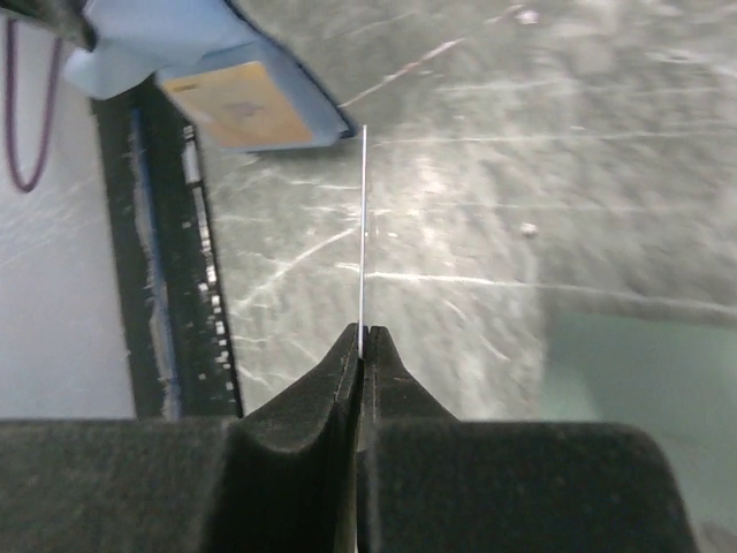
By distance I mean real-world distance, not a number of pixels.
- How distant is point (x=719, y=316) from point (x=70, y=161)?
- 0.542 meters.
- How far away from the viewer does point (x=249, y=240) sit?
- 0.360 meters.
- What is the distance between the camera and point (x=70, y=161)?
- 0.495 meters.
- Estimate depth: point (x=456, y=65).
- 0.277 meters.
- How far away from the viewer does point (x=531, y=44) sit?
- 0.255 meters.
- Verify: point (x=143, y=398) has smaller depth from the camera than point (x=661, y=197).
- No.
